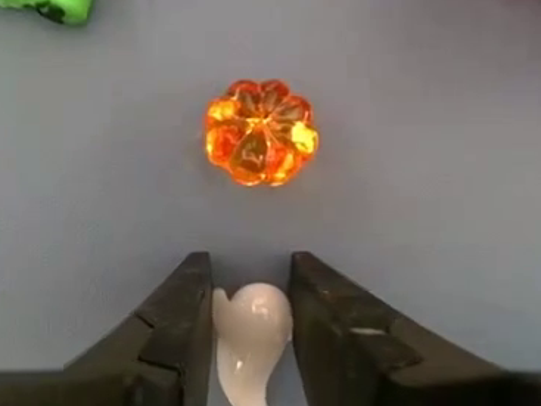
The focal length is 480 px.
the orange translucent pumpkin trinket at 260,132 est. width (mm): 23
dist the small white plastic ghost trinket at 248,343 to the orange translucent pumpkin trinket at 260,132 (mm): 43
